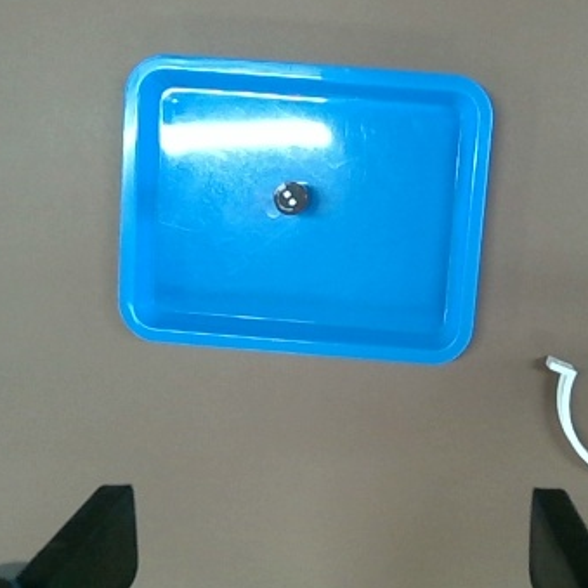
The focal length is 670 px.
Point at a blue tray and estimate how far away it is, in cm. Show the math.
Location: (363, 273)
Endpoints: (121, 196), (483, 221)
Size in pixels = √((483 - 121)² + (221 - 196)²) = 363 px
True size ≈ 33.4 cm
Depth = focal length · true size / size in pixels = 670 · 33.4 / 363 = 61.6 cm
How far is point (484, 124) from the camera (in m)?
0.601
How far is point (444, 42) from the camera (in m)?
0.622
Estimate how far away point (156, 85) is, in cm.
61.9
